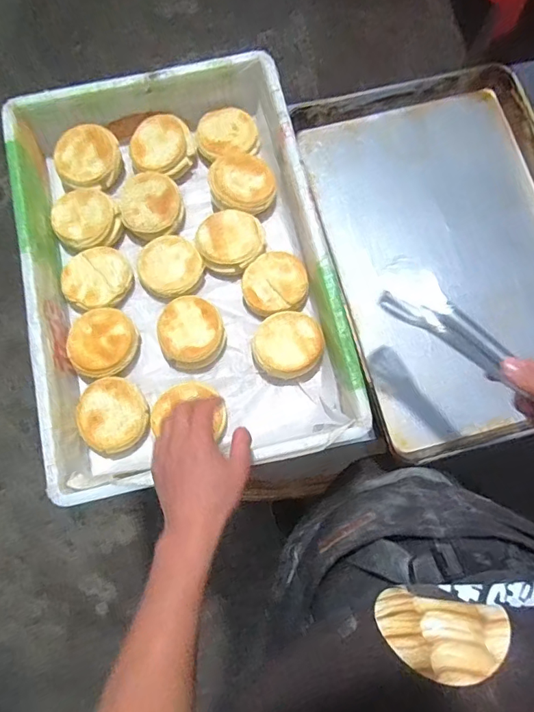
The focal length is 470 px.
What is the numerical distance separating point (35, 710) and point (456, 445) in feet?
5.097

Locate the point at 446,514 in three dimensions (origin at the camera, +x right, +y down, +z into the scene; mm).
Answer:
(174, 154, 458)

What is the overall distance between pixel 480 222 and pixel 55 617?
157.2 cm

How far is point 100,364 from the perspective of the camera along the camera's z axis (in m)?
0.669

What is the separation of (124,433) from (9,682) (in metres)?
1.324

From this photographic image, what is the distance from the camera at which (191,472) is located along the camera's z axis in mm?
484

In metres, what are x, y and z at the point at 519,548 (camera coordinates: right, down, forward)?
(0.226, 0.173, 0.422)

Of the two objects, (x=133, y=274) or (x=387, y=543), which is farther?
(x=133, y=274)

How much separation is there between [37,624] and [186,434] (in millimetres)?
1348

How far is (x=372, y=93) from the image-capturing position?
2.596 ft

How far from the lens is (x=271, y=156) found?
2.511 ft

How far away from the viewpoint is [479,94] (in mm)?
836

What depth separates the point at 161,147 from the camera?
74.6 cm

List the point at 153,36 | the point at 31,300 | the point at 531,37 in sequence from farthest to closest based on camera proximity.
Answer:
the point at 153,36
the point at 531,37
the point at 31,300

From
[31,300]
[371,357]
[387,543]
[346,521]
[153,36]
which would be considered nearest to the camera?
[387,543]

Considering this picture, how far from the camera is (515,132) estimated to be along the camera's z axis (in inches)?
32.14

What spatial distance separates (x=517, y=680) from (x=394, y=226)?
650 millimetres

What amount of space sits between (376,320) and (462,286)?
0.514 feet

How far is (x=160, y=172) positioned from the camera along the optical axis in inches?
29.29

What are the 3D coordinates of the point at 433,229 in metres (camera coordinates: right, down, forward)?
(0.276, -0.210, 0.779)

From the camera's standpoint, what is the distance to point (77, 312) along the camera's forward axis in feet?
2.435

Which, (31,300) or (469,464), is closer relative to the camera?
(31,300)

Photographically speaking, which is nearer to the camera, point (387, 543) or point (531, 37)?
point (387, 543)
